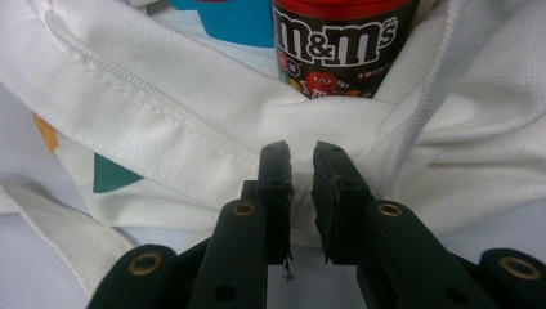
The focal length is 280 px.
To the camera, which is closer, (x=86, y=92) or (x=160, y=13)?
(x=86, y=92)

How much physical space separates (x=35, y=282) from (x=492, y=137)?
0.607ft

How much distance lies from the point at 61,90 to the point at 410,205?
127 millimetres

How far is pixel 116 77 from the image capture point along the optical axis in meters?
0.103

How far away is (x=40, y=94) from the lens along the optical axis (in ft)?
0.320

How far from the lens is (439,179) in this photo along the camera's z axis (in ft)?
0.347

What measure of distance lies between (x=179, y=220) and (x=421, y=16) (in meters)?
0.125

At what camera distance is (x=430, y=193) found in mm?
99

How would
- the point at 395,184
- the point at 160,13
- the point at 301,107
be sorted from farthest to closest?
the point at 160,13, the point at 301,107, the point at 395,184

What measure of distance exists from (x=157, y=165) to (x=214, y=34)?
12.7 cm

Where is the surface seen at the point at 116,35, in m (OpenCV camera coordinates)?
(-0.056, -0.043, 0.100)

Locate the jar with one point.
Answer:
[338,44]

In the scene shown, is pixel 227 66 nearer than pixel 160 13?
Yes

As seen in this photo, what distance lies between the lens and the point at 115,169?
0.112 meters

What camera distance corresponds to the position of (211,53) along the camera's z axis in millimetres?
108

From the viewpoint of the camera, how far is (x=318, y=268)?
0.372 feet

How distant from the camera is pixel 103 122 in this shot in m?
0.104

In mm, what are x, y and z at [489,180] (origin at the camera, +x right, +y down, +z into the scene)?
(75, 9, 96)
